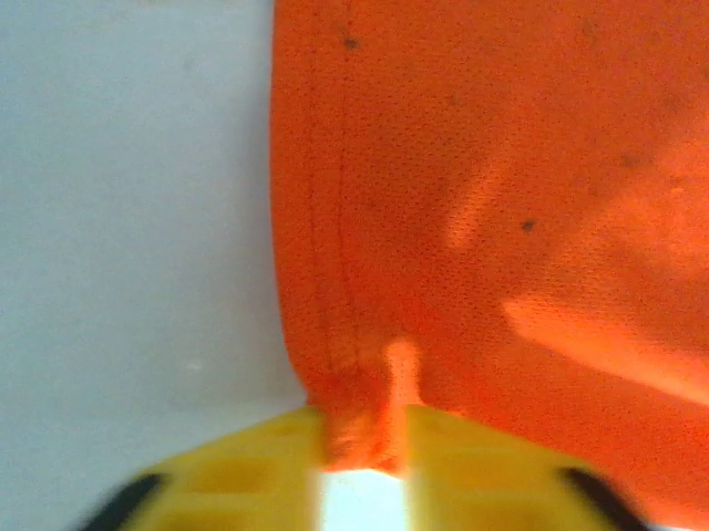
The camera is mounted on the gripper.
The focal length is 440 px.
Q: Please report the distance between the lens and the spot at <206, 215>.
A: 8.9 centimeters
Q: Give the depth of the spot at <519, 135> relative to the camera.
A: 9.2 centimeters
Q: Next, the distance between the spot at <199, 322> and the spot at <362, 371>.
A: 3.7 centimeters
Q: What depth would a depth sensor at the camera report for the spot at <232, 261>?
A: 9.3 centimeters
